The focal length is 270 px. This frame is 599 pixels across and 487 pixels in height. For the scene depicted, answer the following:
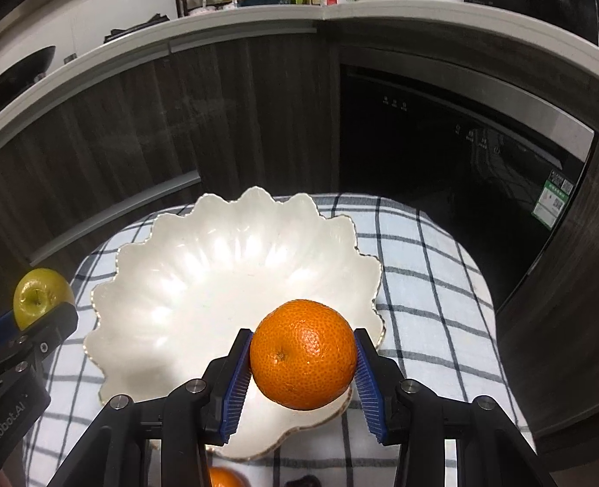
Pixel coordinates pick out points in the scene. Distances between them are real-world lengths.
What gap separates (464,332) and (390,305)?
8.8 cm

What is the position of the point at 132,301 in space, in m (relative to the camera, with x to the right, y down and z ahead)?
(-0.184, 0.061, 0.249)

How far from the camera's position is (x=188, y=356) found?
23.1cm

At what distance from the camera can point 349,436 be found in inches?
6.88

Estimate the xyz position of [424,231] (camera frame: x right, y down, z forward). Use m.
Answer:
(0.169, -0.018, 0.336)

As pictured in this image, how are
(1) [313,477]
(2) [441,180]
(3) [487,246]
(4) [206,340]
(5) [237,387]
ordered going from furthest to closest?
(2) [441,180]
(3) [487,246]
(4) [206,340]
(1) [313,477]
(5) [237,387]

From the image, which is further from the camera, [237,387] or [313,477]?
[313,477]

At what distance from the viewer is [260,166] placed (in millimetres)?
715

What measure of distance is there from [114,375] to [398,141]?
0.62m

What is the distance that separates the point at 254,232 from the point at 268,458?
0.24 meters

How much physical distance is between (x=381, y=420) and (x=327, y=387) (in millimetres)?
28

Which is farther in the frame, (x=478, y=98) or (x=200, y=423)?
(x=478, y=98)

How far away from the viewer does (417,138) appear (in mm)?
477

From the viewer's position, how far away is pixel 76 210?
499 mm

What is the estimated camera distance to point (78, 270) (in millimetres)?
321

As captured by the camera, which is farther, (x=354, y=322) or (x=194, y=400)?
(x=354, y=322)

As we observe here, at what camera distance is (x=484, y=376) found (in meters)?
0.19

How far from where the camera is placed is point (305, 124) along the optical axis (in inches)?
27.32

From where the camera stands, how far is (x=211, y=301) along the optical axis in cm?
27.8

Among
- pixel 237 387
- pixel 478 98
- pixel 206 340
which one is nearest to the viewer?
pixel 237 387

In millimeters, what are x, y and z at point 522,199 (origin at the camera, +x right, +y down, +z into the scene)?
(348, -78, 308)

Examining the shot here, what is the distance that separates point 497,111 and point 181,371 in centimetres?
53.7

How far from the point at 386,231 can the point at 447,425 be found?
30.2 cm
